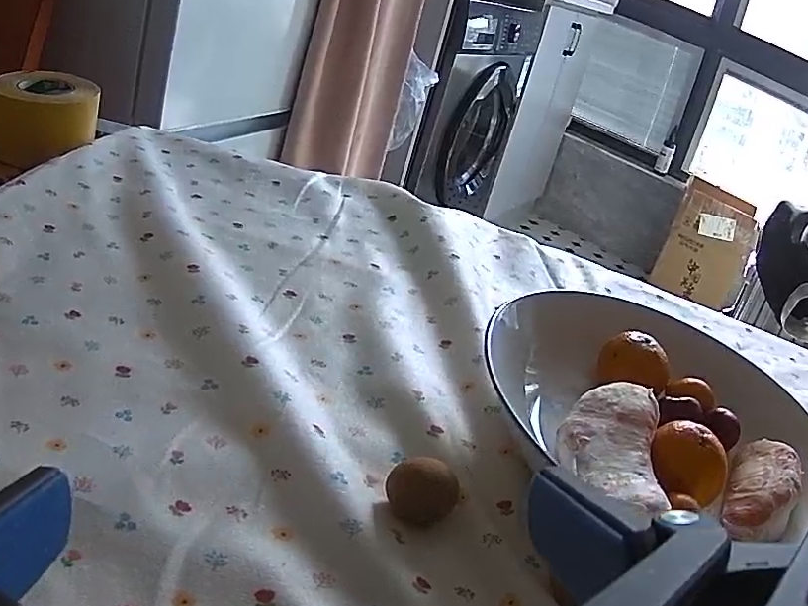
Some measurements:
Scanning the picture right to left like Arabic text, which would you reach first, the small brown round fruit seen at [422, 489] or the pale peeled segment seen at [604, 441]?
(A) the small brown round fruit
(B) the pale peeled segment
(B)
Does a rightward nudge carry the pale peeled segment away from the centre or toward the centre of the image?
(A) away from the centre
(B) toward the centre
(A)
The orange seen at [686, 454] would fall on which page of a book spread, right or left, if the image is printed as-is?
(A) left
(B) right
(B)
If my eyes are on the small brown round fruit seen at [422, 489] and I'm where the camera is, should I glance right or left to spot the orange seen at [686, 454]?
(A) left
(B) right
(B)
